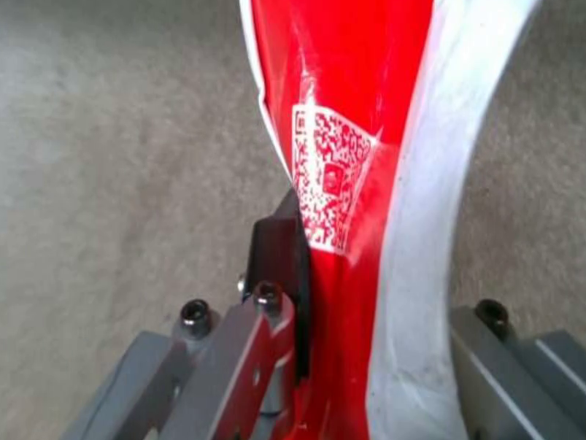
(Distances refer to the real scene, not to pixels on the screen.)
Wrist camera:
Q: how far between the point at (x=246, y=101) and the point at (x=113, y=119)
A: distance from the point at (x=246, y=101) to the point at (x=113, y=119) is roughly 117 mm
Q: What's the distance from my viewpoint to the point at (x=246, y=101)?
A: From the lens, the point at (x=246, y=101) is about 265 mm away.
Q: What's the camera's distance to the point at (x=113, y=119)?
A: The distance between the camera and the point at (x=113, y=119) comes out to 292 mm.
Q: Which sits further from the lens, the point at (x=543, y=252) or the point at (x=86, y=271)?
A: Between the point at (x=86, y=271) and the point at (x=543, y=252), the one lying at greater depth is the point at (x=86, y=271).
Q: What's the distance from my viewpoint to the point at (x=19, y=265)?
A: Measured from the camera, the point at (x=19, y=265) is 290 mm away.
